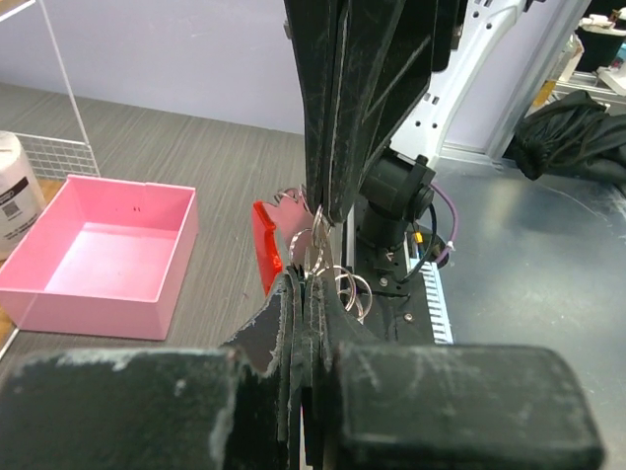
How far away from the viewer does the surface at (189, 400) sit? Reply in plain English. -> 3.2 centimeters or so.
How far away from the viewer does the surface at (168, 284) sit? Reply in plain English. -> 39.1 centimeters or so.
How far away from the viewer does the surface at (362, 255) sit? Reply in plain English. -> 52.0 centimeters or so.
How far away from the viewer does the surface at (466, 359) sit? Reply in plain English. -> 3.4 centimeters or so.
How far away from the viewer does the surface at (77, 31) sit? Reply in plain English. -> 66.4 centimeters or so.
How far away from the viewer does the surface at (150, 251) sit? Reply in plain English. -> 48.2 centimeters or so.
